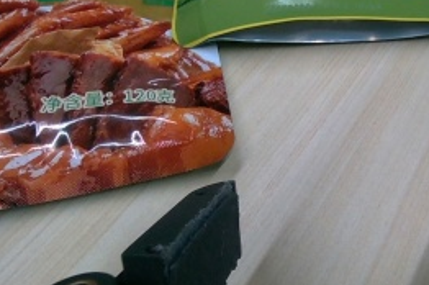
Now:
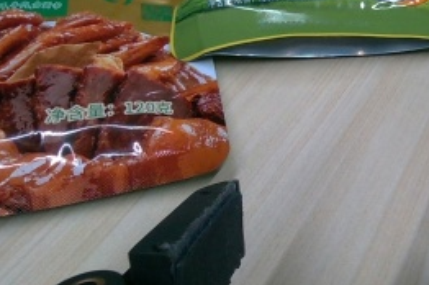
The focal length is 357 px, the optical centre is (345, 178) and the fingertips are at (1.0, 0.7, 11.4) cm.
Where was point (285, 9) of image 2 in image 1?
out of view
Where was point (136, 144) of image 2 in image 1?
[136, 135]
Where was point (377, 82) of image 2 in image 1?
[390, 69]
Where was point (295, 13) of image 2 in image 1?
out of view
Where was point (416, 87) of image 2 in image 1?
out of view
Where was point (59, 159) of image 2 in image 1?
[56, 150]
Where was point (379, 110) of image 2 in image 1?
[392, 98]
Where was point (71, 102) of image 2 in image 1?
[67, 90]
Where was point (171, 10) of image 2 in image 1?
out of view
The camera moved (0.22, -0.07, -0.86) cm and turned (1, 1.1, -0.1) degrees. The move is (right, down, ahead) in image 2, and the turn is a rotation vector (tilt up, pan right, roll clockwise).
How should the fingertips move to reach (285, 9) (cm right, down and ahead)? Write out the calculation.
In image 1: out of view, so can't triangulate
Depth by eye: about 16.4 cm
Right of the camera = (x - centre x) * depth / focal length = (285 - 345) * 16.4 / 357 = -2.8 cm
Down from the camera = (y - centre y) * depth / focal length = (9 - 178) * 16.4 / 357 = -7.8 cm
From the fingertips = (right, down, depth) - fingertips = (-2.8, -7.8, 16.4) - (1.0, 0.7, 11.4) = (-3.8, -8.5, 5.0) cm
Would closing now pinch that exact spot? no
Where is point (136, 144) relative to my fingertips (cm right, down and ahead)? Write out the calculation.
In image 1: (136, 135)
Lens distortion: small
Corrected for the turn = (136, 135) rotated by (-1, -1.1, 0.1) degrees = (127, 140)
Parallax in x = 127 - 136 = -9 px, too small to triangulate
Depth by eye: about 13.4 cm
Right of the camera = (x - centre x) * depth / focal length = (136 - 345) * 13.4 / 357 = -7.8 cm
Down from the camera = (y - centre y) * depth / focal length = (144 - 178) * 13.4 / 357 = -1.3 cm
From the fingertips = (right, down, depth) - fingertips = (-7.8, -1.3, 13.4) - (1.0, 0.7, 11.4) = (-8.8, -2.0, 2.0) cm
Would closing now pinch that exact spot? no
